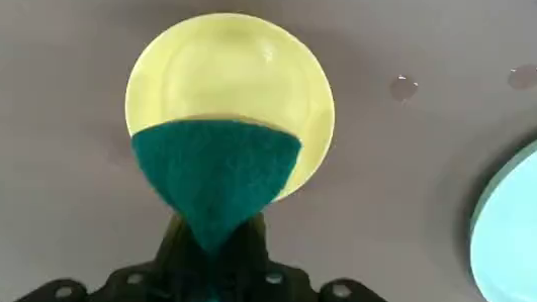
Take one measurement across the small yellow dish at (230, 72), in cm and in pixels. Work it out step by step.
Real size ≈ 11.4 cm
Edges: (141, 53), (331, 134)
Apparent size = √((331 − 141)² + (134 − 53)²) = 207 px
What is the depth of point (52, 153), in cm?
29.2
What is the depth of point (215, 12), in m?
0.246
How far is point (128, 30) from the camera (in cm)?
25.5
